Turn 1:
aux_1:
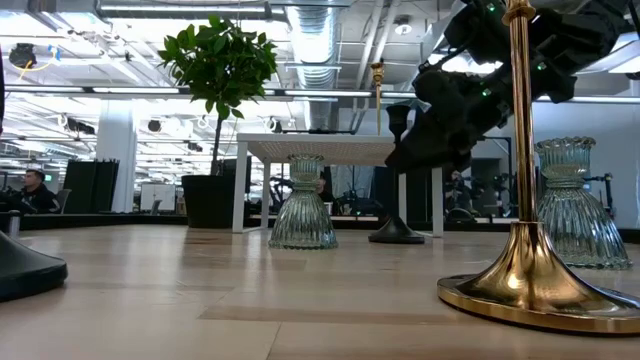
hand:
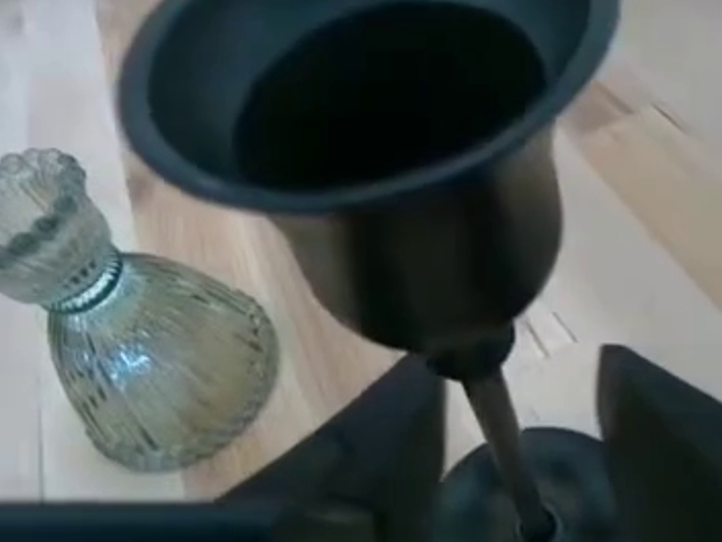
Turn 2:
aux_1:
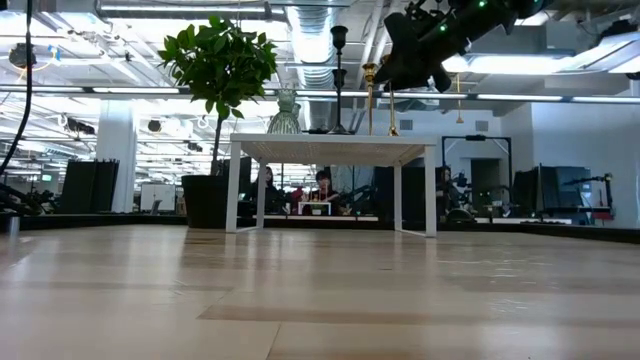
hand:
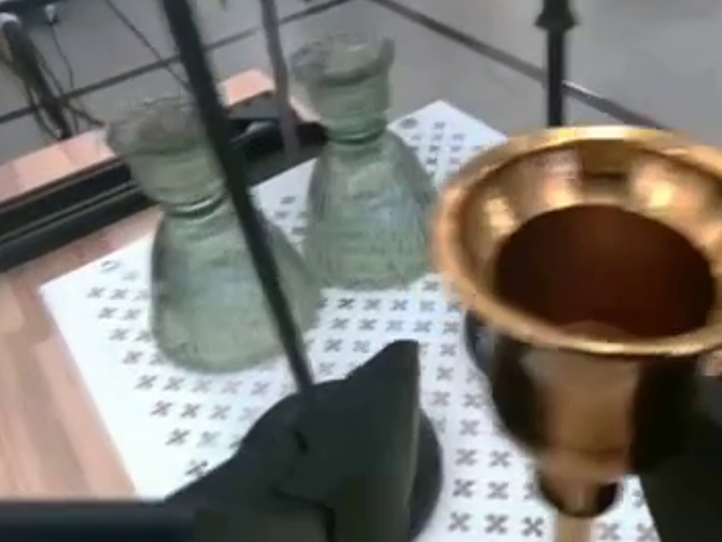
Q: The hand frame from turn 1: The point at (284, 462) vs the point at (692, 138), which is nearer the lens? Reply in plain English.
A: The point at (284, 462), I think.
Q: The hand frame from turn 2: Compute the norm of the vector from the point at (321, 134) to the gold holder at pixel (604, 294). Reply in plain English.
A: It comes to 420 millimeters.
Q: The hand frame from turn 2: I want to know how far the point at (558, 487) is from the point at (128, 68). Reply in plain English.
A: About 3147 millimeters, straight-line.
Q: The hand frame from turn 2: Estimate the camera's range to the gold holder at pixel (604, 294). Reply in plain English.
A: Its depth is about 88 millimeters.
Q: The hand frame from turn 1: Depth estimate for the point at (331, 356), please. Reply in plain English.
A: Around 234 millimeters.
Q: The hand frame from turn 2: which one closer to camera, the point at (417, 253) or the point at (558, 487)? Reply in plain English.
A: The point at (558, 487), it seems.
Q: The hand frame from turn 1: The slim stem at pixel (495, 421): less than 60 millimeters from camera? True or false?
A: false
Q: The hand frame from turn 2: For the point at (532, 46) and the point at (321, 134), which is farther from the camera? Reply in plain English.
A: The point at (532, 46) is the more distant one.
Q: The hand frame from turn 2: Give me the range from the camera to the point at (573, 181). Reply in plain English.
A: 85 millimeters from the camera.
